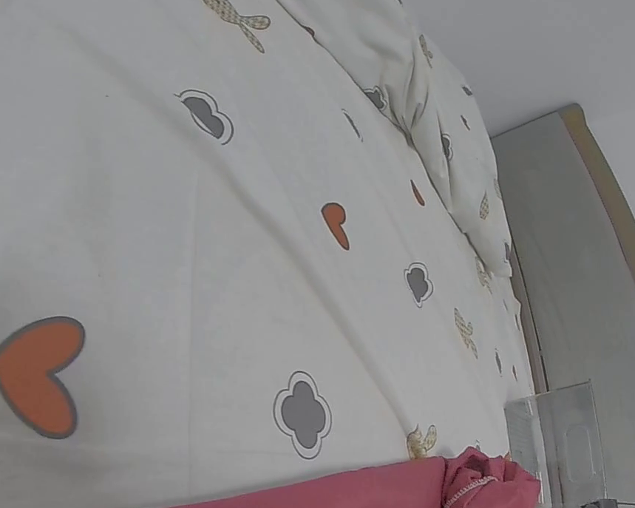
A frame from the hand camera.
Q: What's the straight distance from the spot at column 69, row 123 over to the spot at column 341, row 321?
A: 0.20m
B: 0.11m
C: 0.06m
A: A: 0.20m
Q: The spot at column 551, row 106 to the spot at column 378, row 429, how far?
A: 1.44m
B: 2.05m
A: A: 1.44m
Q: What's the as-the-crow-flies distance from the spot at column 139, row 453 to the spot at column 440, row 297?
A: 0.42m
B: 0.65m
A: A: 0.42m
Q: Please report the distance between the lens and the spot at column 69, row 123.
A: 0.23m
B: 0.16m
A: B: 0.16m
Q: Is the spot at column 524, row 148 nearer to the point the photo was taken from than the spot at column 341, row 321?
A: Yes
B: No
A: B: No
